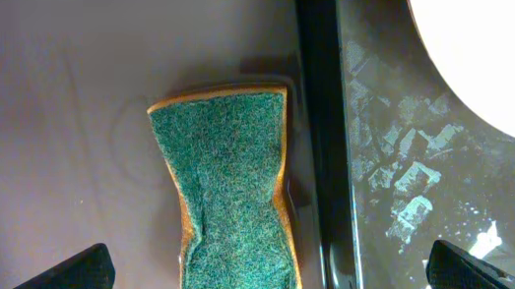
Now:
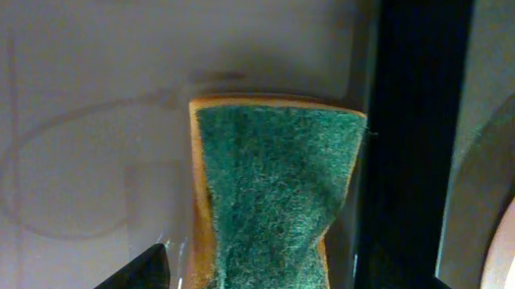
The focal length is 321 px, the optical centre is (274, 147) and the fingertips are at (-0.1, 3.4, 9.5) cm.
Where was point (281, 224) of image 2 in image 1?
[226, 186]
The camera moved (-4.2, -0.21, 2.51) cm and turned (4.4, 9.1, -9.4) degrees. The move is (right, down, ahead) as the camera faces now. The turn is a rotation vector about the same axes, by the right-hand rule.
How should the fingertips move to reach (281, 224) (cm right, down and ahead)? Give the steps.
Same point in image 1: (226, 186)
Lens distortion: small
With the camera's turn undone = (226, 186) rotated by (-4.4, -9.1, 9.4) degrees = (163, 200)
Parallax in x = 163 - 281 = -118 px
Pixels from centre = 163 - 274 = -111 px
Depth = (focal length * move right - pixels from centre * move ahead) / parallax = (321 * (-4.2) - (-111) * 2.51) / (-118) = (-1348.2 - (-278.61)) / (-118) = -1069.59 / (-118) = 9.1 cm
Right of the camera = (x - centre x) * depth / focal length = (281 - 274) * 9.1 / 321 = 0.2 cm
Down from the camera = (y - centre y) * depth / focal length = (224 - 147) * 9.1 / 321 = 2.2 cm
Offset = (right, down, depth) - fingertips = (0.2, 2.2, 9.1) - (-0.1, 3.4, 9.5) = (0.3, -1.2, -0.4) cm
Between the fingers? maybe
